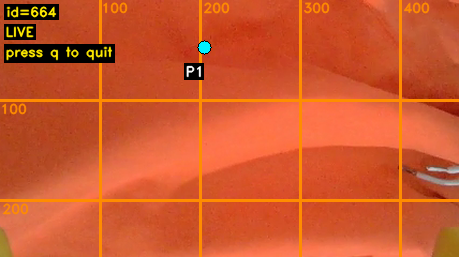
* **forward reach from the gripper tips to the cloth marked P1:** 11 centimeters
